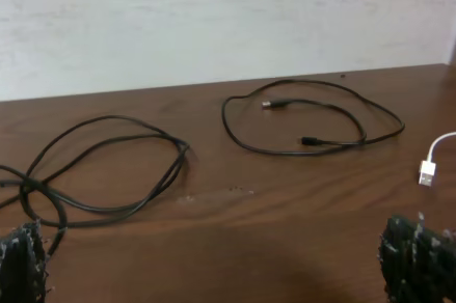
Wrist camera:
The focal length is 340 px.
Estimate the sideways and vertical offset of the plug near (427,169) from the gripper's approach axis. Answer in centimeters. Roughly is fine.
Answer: right 24 centimeters, then down 12 centimeters
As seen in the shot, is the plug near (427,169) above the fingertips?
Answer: yes
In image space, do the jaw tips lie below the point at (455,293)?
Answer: no
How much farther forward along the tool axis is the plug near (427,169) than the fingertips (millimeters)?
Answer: roughly 240 millimeters
